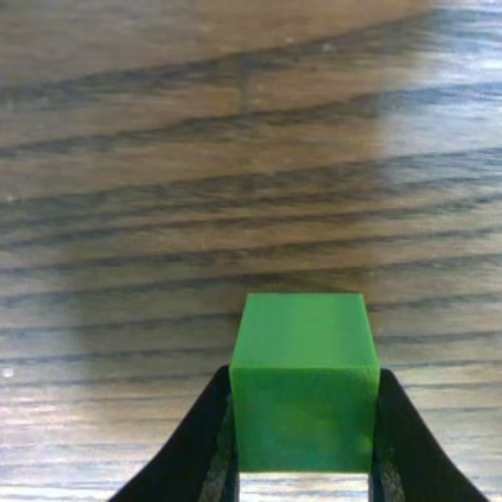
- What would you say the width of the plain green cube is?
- Around 26 mm.
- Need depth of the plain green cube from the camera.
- Around 83 mm.
